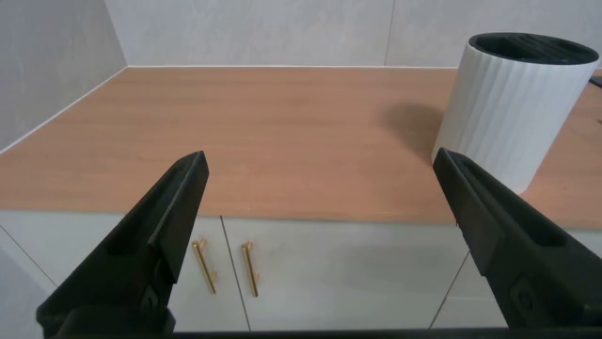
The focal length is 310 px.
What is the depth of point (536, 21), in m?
0.79
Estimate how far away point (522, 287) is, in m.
0.08
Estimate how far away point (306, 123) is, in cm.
62.6
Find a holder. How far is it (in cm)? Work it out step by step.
Pixel: (516, 106)
Opposite edges: (456, 76), (562, 124)
Span in pixels = √((562 − 456)² + (124 − 76)²) = 116 px
Physical span ≈ 14.0 cm
Distance from the camera = focal length × physical span / span in pixels = 310 × 14.0 / 116 = 37.4 cm
